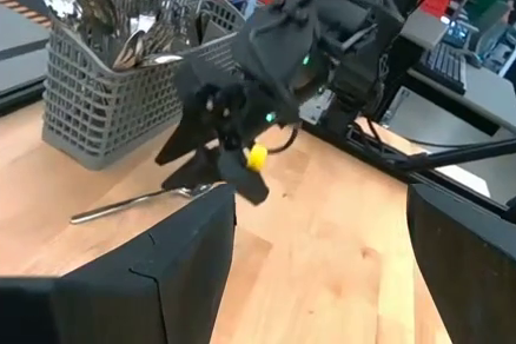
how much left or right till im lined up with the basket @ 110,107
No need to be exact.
left 19 cm

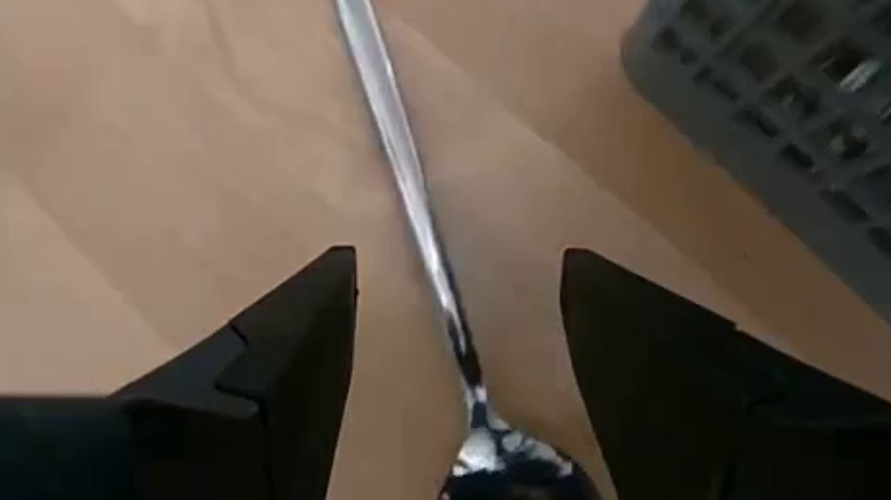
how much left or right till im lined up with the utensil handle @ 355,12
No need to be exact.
left 2 cm

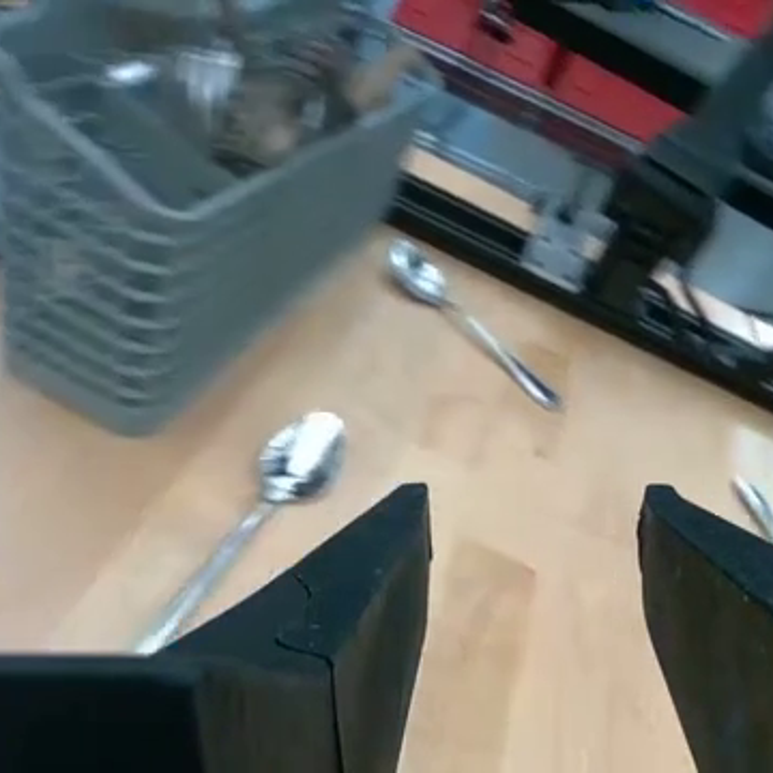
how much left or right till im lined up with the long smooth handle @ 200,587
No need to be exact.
left 13 cm

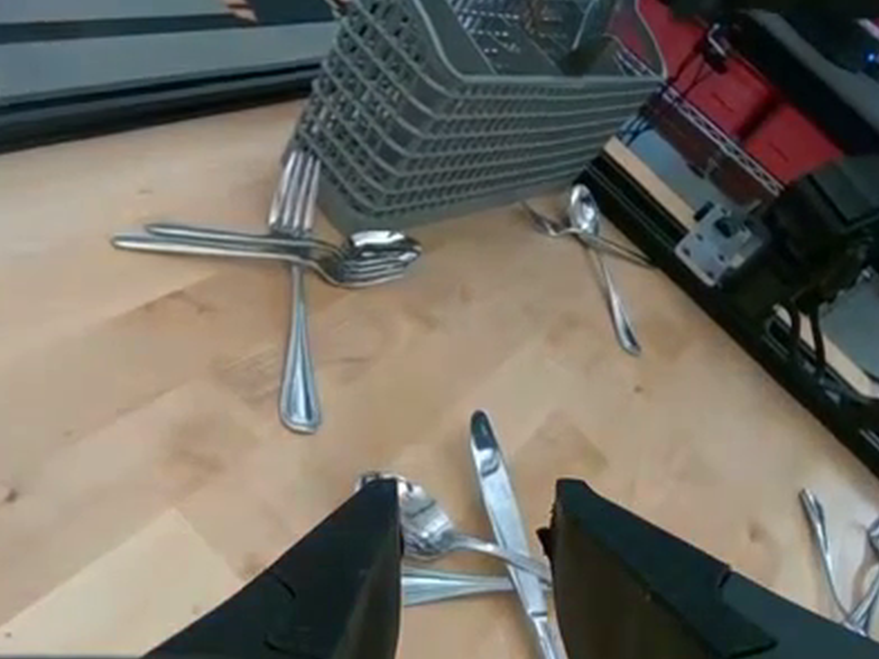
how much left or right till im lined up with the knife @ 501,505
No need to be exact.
right 4 cm

